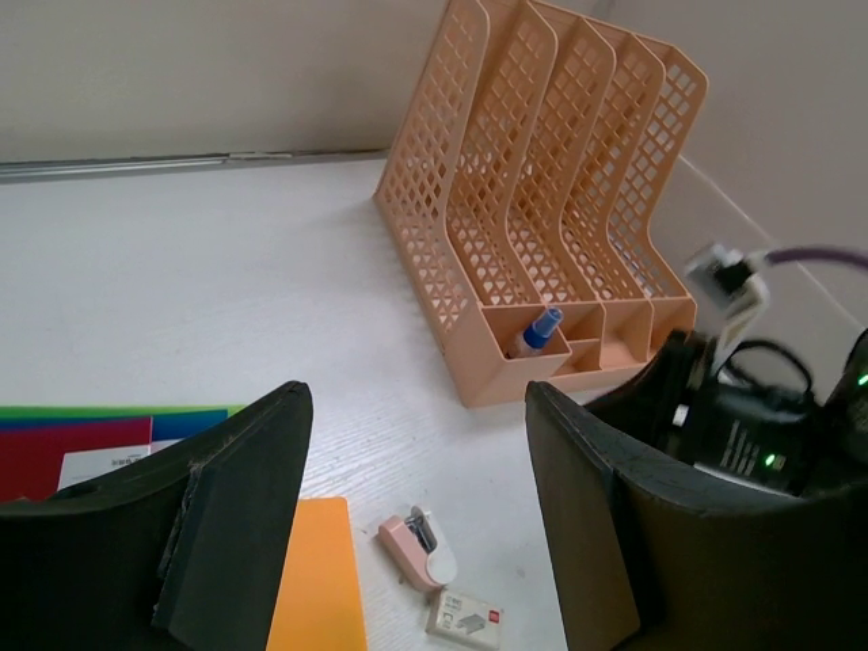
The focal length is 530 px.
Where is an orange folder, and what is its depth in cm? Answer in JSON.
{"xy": [318, 610], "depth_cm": 34.5}
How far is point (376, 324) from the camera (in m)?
0.562
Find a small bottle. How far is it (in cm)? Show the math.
Pixel: (529, 345)
Edges: (514, 359), (561, 312)
Apparent span = sqrt((561 - 514)**2 + (359 - 312)**2) = 66 px
Actual span ~ 6.3 cm
Depth = focal length * actual span / apparent span = 530 * 6.3 / 66 = 50.6 cm
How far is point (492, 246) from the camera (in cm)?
62.2
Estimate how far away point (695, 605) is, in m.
0.059
